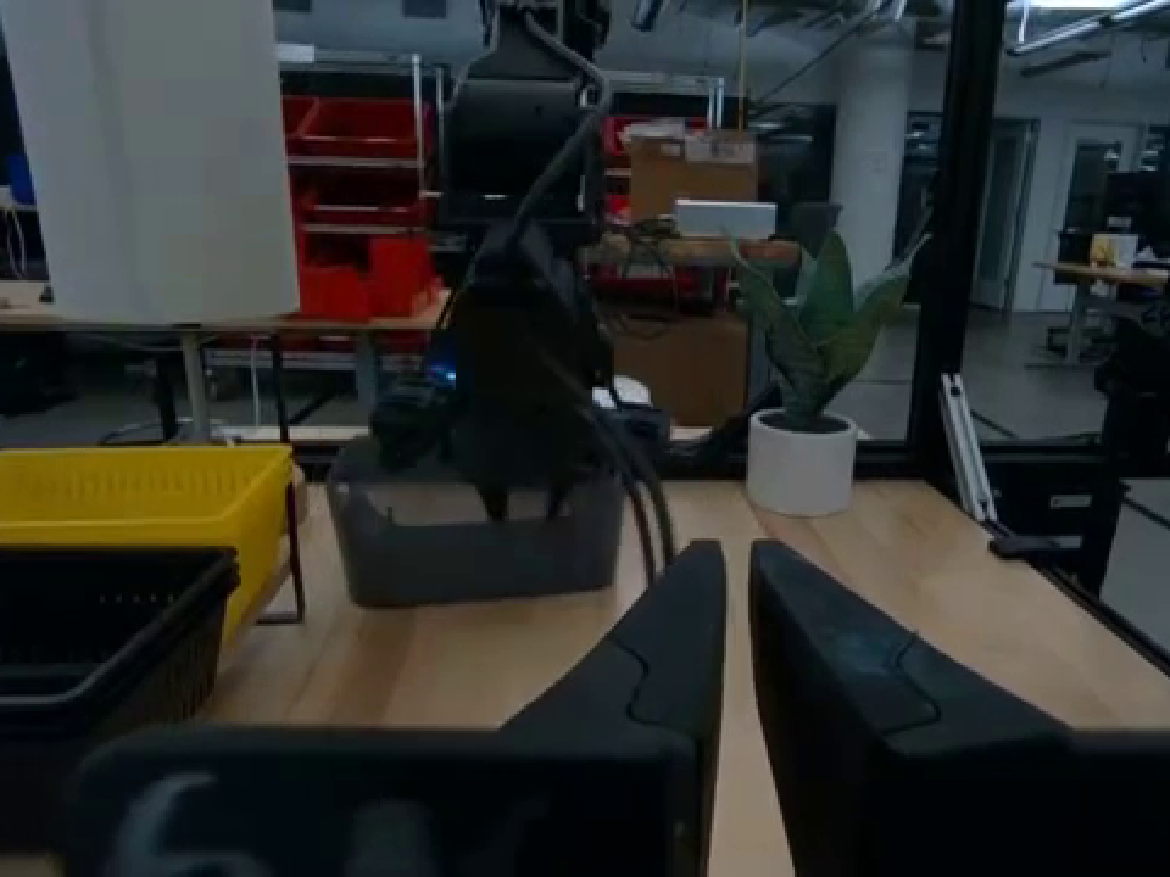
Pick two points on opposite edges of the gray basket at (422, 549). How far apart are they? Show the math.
Real size ≈ 18.4 cm
Edge pixels: (335, 522), (620, 522)
Apparent size = 620 - 335 = 285 px
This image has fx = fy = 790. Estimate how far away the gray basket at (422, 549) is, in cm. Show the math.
Depth = focal length · real size / apparent size = 790 · 18.4 / 285 = 51.0 cm
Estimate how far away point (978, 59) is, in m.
0.673
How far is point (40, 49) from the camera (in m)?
0.481
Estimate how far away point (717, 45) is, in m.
4.346
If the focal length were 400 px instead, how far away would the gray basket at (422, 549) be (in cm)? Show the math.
Depth = focal length · real size / apparent size = 400 · 18.4 / 285 = 25.8 cm
